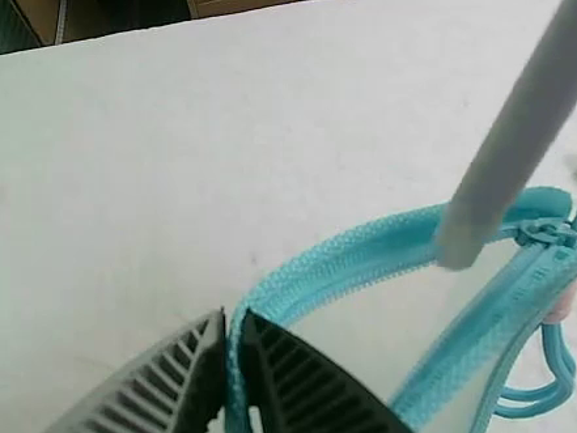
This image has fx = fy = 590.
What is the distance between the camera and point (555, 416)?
297mm.
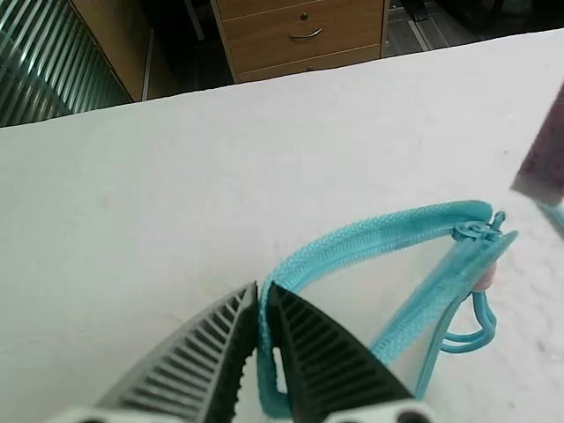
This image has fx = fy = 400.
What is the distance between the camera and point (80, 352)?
322mm.
